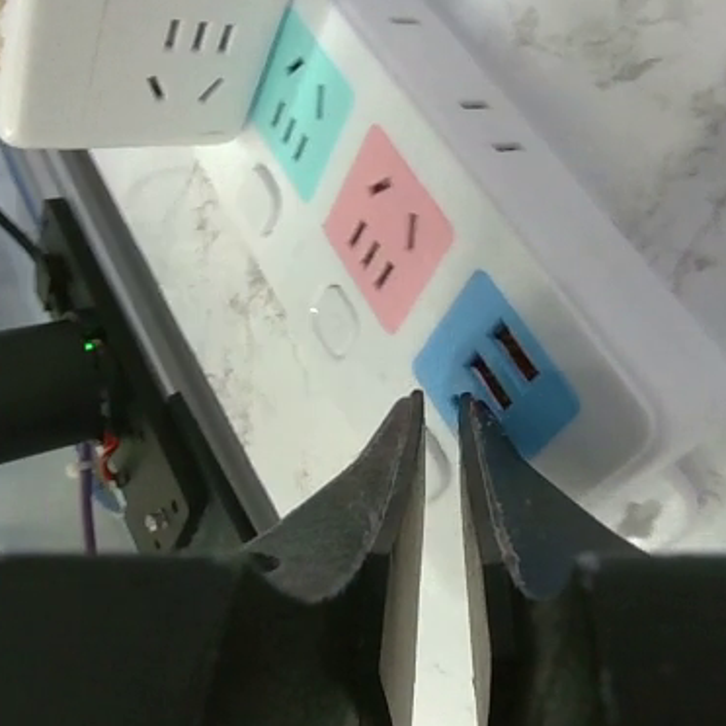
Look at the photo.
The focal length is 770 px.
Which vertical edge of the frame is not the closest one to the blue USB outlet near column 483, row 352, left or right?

left

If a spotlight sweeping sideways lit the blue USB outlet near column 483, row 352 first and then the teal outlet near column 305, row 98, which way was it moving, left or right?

left

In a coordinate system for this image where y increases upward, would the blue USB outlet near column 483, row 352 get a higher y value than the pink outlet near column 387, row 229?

no

